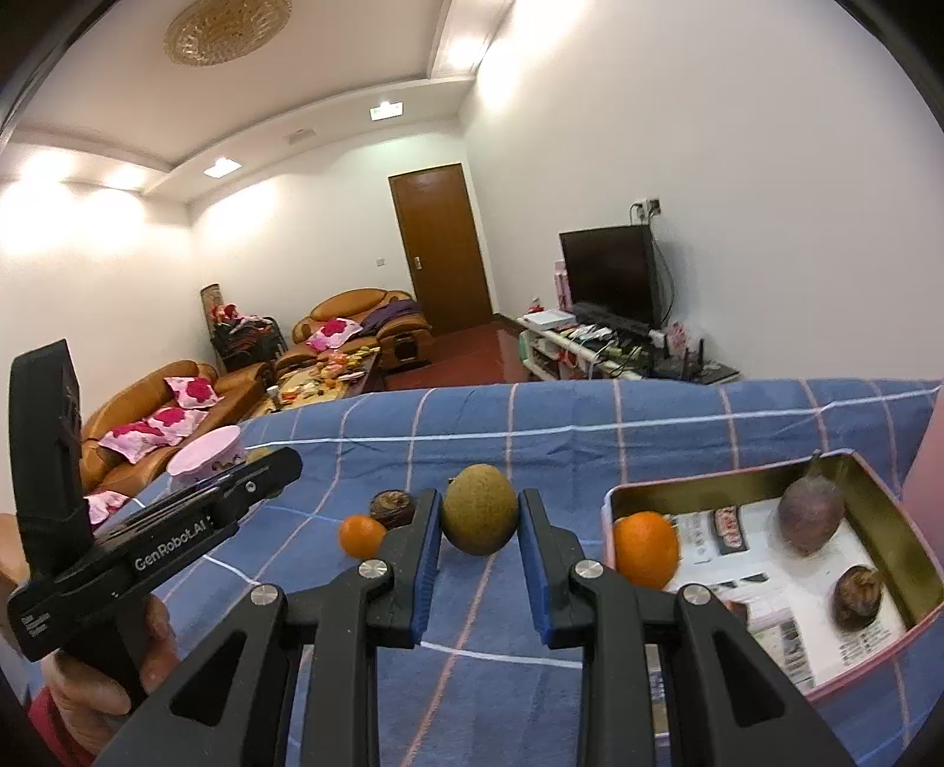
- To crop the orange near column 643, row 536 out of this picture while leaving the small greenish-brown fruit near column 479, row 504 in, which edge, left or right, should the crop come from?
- right
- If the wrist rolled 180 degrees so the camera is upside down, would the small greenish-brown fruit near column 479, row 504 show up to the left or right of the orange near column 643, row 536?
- right
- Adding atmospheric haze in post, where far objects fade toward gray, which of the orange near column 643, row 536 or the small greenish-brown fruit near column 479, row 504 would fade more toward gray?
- the orange
